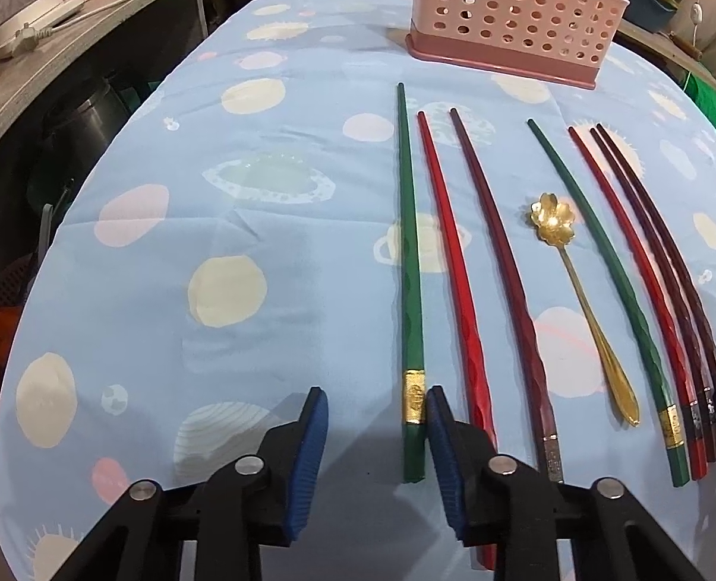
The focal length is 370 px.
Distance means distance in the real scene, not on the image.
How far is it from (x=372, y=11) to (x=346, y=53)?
13.8 cm

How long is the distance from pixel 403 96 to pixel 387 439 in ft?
0.691

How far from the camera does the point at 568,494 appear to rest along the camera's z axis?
62 mm

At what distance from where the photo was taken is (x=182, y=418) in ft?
0.399

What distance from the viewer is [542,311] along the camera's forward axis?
0.478ft

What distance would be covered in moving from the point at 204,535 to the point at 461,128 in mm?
230

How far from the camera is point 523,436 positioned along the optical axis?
120mm

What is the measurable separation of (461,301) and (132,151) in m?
0.224

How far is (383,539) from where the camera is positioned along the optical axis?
10.2 centimetres

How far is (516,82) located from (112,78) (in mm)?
563

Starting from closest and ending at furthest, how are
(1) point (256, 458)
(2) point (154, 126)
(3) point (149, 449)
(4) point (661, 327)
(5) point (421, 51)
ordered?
(1) point (256, 458)
(3) point (149, 449)
(4) point (661, 327)
(2) point (154, 126)
(5) point (421, 51)

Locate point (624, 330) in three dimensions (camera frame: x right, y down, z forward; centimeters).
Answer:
(12.8, 1.8, 14.1)

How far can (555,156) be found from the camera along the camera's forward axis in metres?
0.195

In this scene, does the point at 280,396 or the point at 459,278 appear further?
the point at 459,278

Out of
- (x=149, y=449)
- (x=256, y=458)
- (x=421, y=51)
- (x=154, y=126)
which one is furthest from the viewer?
(x=421, y=51)

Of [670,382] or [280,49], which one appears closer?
[670,382]

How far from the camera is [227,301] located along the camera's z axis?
0.146 m

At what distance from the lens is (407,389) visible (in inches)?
5.05

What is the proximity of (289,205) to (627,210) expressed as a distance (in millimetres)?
202

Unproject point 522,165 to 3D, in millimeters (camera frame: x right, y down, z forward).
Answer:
(96, -75, 192)

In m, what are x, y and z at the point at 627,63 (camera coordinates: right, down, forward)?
(0.377, -0.329, 0.335)

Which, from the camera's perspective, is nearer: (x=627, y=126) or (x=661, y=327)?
(x=661, y=327)

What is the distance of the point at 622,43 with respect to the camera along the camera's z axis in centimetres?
45.3
